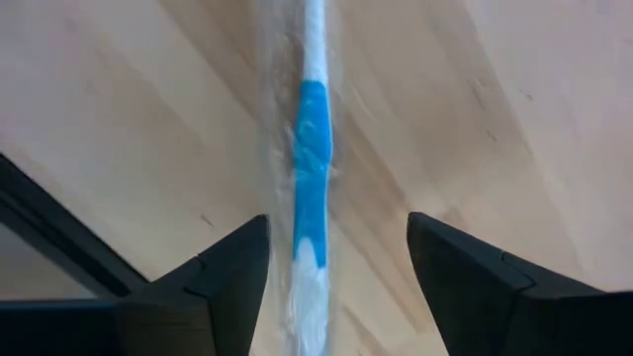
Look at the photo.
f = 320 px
- The point at (x=262, y=26) or the point at (x=445, y=220): which one is nearer the camera?
- The point at (x=262, y=26) is in front.
- Is the distance from the camera to the point at (x=246, y=241) greater than the distance to the point at (x=249, y=170)? Return a boolean.
- False
- Which is closest to the camera between the point at (x=466, y=203) and the point at (x=262, y=44)?
- That would be the point at (x=262, y=44).
- Estimate the camera's range to the point at (x=146, y=159). A rough figure will do.
- It's about 4 in away.
